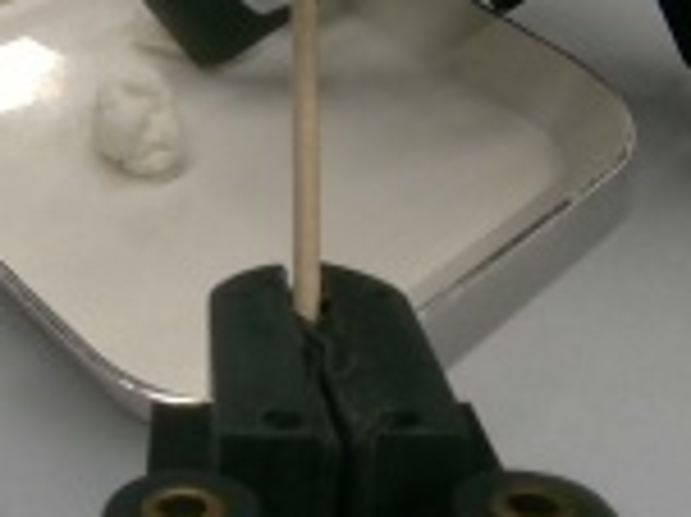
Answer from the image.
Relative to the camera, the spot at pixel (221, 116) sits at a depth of 0.235 m.
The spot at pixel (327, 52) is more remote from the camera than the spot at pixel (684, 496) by 0.074 m.
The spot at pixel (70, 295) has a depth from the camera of 0.187 m.
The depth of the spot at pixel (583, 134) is 0.249 m.
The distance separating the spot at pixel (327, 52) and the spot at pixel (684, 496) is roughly 0.139 m.
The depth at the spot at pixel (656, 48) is 0.304 m.
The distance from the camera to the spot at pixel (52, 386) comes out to 0.173 m.
